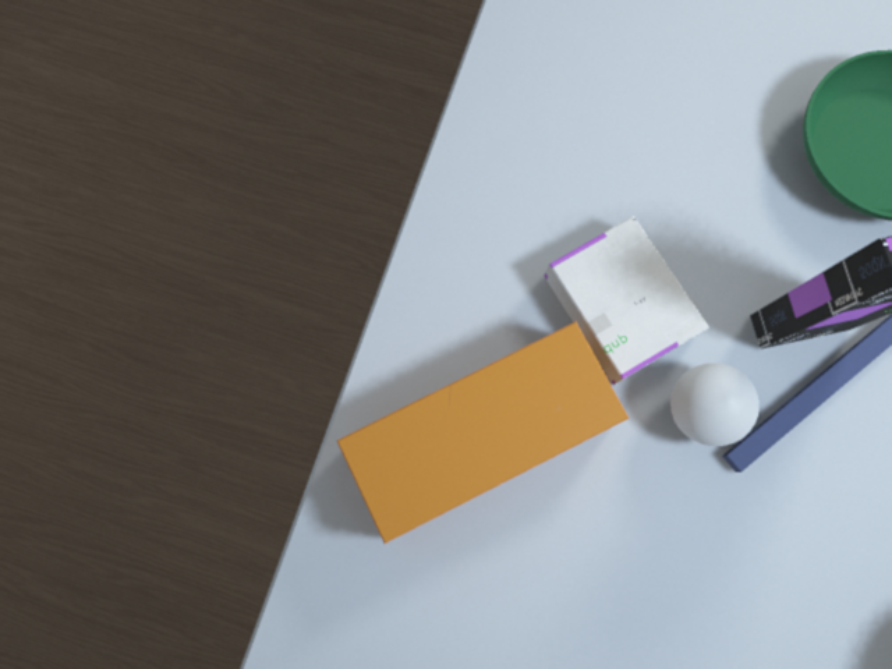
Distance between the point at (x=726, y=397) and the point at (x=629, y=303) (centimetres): 6 centimeters
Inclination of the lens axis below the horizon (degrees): 78°
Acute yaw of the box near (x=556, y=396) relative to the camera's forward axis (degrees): 66°
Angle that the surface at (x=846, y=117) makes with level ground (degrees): 0°
